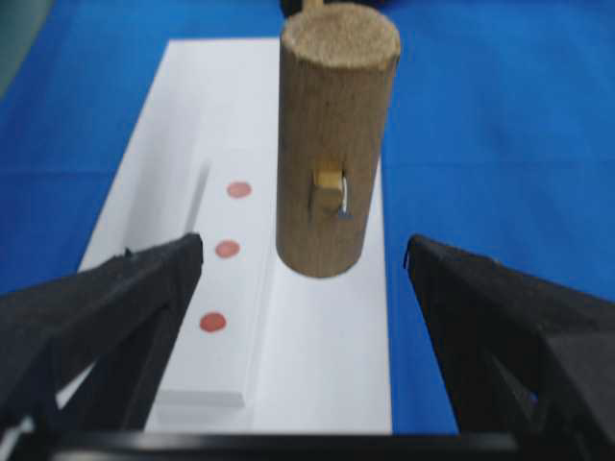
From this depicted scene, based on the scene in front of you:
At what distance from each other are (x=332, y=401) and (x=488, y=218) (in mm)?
196

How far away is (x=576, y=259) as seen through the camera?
0.44m

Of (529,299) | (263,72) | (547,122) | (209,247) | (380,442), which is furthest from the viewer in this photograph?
(263,72)

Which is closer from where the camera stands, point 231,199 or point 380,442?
point 380,442

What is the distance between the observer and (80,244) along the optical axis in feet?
1.54

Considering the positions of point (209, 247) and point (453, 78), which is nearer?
point (209, 247)

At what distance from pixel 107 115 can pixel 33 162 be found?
8.4 cm

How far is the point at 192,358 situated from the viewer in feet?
1.22

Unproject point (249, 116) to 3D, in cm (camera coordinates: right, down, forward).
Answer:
(-4.4, -10.2, 56.7)

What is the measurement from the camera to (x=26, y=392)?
0.296 ft

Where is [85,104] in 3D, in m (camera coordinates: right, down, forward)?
(-0.208, -0.121, 0.600)

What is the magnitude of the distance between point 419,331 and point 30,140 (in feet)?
1.30

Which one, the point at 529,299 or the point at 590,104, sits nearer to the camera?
the point at 529,299

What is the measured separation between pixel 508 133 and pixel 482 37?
160mm

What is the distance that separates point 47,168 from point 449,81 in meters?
0.38

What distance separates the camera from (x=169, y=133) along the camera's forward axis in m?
0.56

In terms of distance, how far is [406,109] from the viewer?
0.57 m

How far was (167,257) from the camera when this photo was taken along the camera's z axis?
0.457ft

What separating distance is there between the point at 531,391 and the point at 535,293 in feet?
0.08

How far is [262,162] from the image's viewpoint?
49.7 cm

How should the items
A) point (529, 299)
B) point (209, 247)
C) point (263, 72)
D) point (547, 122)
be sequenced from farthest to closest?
point (263, 72) → point (547, 122) → point (209, 247) → point (529, 299)

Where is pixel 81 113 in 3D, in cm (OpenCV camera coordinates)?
(-20.8, -10.9, 59.0)

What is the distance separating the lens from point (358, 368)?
38.0cm
